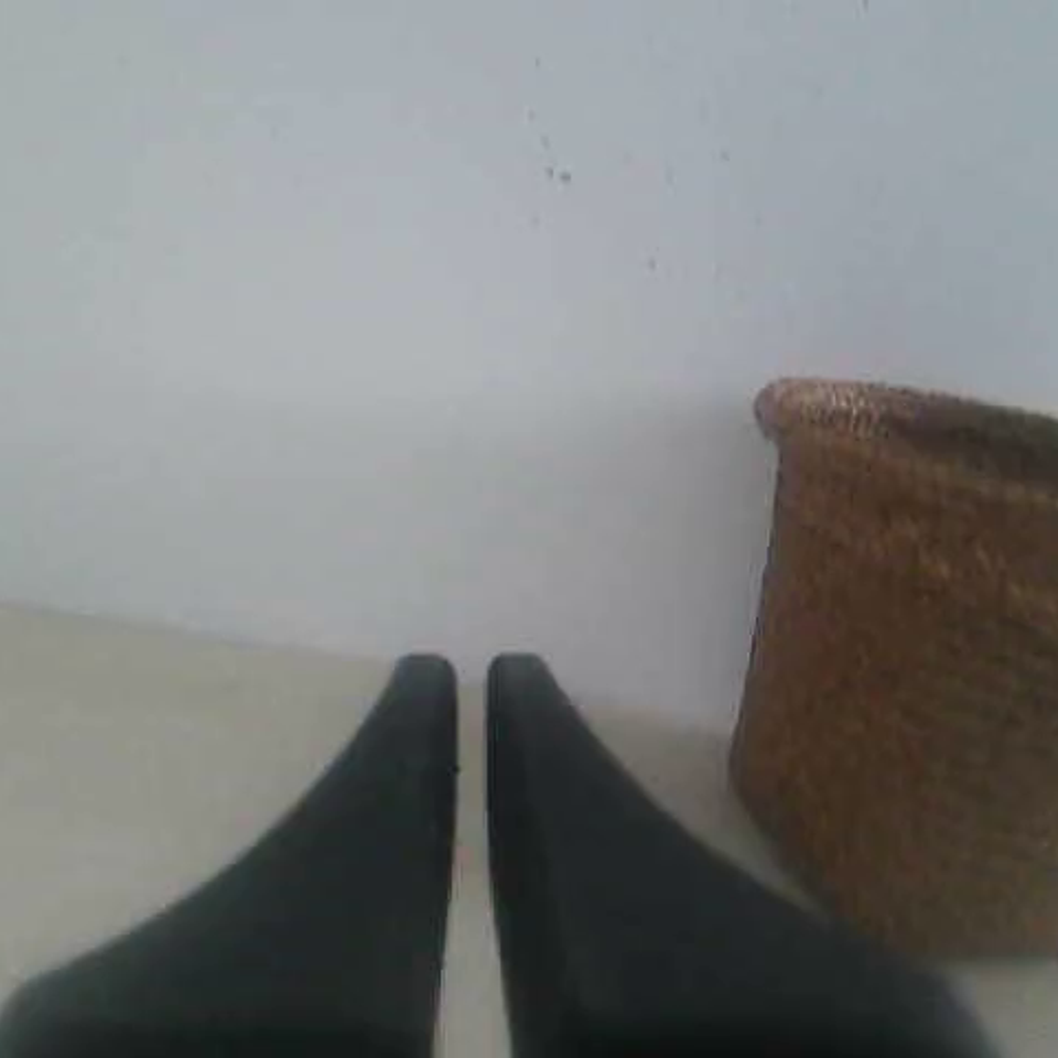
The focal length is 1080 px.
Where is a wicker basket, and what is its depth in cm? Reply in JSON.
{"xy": [959, 748], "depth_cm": 47.1}
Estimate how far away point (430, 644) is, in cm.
69.2
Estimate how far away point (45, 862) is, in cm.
46.6
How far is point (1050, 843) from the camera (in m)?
0.485
